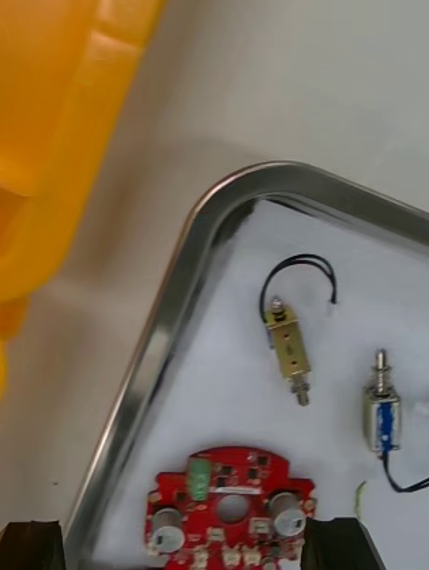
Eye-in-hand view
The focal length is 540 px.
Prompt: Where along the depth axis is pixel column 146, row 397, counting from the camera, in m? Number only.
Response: 0.234

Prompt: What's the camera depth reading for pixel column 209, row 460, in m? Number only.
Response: 0.275

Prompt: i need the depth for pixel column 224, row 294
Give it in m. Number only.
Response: 0.247

